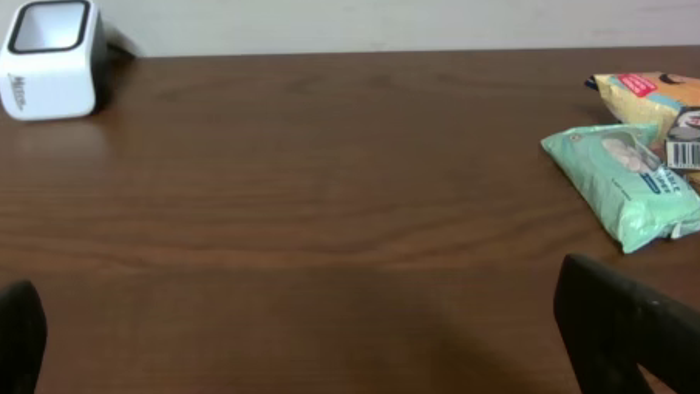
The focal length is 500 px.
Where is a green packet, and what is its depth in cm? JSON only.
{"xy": [646, 203], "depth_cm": 32.1}
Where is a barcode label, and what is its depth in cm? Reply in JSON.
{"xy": [689, 155], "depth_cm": 32.7}
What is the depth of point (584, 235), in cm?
33.7
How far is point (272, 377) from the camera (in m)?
0.257
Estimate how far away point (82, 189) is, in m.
0.396
